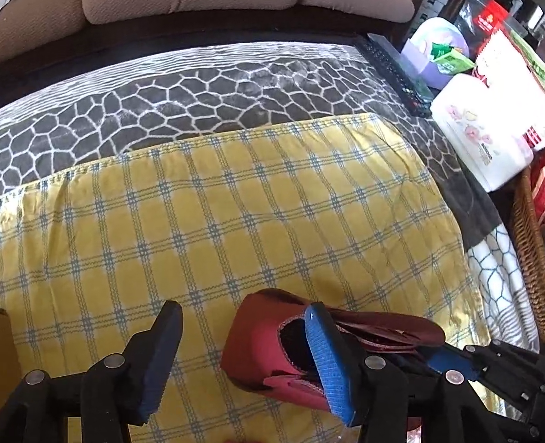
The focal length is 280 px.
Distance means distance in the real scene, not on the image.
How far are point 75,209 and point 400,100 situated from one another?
448 mm

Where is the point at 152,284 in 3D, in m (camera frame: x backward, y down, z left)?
(-0.192, 0.047, 0.089)

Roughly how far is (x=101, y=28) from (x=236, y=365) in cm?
84.2

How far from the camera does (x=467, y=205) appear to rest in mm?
317

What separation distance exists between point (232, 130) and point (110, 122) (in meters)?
0.130

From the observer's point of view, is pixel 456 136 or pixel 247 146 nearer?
pixel 247 146

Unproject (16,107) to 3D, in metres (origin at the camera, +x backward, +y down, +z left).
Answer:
(-0.226, -0.153, 0.321)

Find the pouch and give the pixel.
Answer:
(272, 351)

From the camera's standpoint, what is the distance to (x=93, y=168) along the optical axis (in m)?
0.218

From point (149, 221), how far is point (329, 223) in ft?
0.509

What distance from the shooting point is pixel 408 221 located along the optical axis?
0.272m

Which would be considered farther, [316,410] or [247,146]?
[247,146]

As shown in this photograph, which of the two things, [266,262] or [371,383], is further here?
[266,262]

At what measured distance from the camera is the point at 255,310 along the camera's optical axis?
0.626ft

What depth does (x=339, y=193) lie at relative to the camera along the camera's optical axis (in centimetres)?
26.5

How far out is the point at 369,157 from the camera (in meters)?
0.298

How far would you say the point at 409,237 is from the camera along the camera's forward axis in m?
0.264

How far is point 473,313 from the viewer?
0.799 ft
